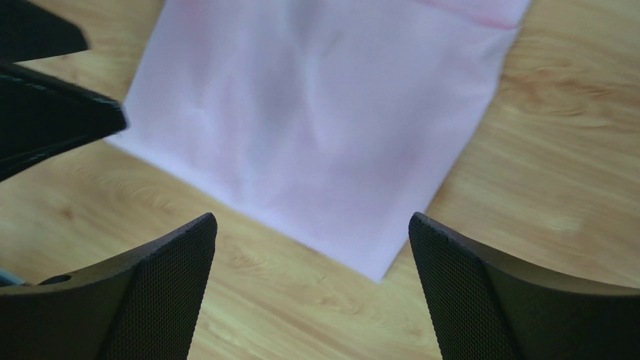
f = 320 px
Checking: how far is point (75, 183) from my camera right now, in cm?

32.0cm

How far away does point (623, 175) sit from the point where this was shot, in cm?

19.4cm

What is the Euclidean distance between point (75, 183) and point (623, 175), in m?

0.447m

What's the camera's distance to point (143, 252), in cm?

9.6cm

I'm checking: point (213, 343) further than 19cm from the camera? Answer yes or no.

yes

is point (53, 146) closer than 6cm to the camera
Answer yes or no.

no

